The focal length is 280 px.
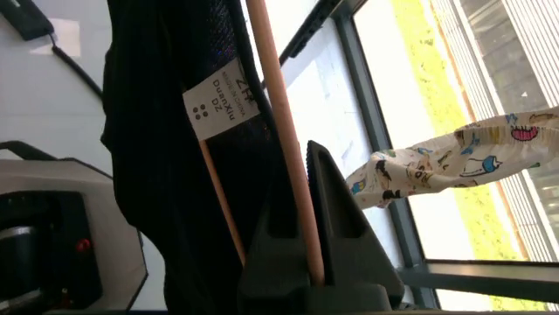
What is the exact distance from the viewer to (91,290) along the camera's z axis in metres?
0.67

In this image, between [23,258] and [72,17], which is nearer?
[23,258]

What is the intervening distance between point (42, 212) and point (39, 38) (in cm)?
58.2

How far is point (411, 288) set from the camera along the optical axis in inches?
50.05

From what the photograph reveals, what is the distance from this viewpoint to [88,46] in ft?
3.01

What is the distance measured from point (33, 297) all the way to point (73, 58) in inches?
27.47

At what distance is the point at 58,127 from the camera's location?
84.3 centimetres

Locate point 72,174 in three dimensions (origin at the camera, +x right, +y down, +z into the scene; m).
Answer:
(-0.510, 0.044, 0.705)

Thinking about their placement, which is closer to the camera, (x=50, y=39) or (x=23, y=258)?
(x=23, y=258)

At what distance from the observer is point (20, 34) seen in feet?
2.87

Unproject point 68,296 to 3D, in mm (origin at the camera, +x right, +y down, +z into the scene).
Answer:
(-480, 320, 648)

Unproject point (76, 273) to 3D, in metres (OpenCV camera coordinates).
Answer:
(-0.475, 0.275, 0.666)

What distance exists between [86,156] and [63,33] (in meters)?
0.41

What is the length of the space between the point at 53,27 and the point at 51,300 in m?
0.82

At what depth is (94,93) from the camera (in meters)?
0.90

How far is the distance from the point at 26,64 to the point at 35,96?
0.11 metres

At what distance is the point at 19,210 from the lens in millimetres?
661

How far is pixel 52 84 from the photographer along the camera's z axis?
34.06 inches

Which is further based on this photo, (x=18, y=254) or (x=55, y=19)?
(x=55, y=19)

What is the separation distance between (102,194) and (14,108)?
402mm

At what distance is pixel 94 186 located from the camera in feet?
2.35
